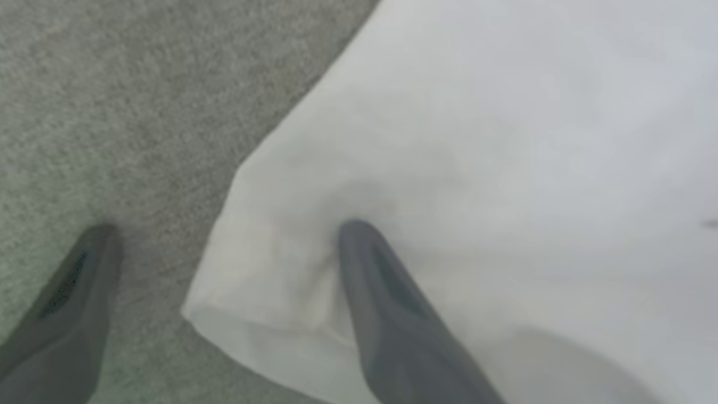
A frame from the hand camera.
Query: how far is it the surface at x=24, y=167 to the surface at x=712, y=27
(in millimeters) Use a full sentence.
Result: The actual distance between the surface at x=24, y=167 and the surface at x=712, y=27 is close to 121 mm.
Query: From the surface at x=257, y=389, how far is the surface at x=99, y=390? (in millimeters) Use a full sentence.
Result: A string stretched from the surface at x=257, y=389 to the surface at x=99, y=390 would measure 28 mm.
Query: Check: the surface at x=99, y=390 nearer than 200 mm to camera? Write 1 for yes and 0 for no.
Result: 1
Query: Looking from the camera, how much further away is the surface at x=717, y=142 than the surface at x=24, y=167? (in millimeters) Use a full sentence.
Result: The depth gap between the surface at x=24, y=167 and the farther surface at x=717, y=142 is 26 mm.
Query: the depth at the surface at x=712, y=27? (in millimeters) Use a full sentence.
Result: In camera coordinates, the surface at x=712, y=27 has a depth of 107 mm.
